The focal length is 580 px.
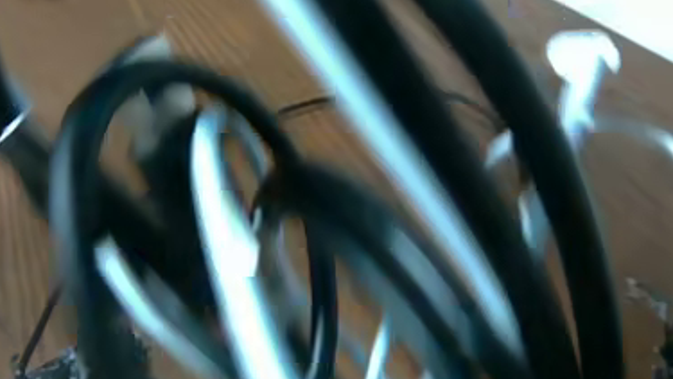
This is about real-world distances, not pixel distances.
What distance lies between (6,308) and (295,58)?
0.30 m

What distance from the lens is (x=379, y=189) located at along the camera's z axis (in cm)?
41.3

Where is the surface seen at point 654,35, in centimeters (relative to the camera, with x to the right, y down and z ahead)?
(27.8, -13.5, 48.1)

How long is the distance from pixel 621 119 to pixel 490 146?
110 mm

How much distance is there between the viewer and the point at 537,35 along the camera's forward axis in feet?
1.71

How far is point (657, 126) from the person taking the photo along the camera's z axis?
422 millimetres

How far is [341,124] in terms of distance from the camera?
1.526ft

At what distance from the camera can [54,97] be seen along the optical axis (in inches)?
20.98

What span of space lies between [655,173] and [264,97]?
313mm

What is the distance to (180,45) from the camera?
57.1cm

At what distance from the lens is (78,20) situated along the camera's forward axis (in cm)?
62.7

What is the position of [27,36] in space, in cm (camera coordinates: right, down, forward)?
(-31.2, -15.6, 61.3)

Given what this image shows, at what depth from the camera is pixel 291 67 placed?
0.53 meters

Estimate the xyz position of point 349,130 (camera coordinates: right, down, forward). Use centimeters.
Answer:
(1.1, -4.7, 45.9)

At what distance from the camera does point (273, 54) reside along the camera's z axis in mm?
544
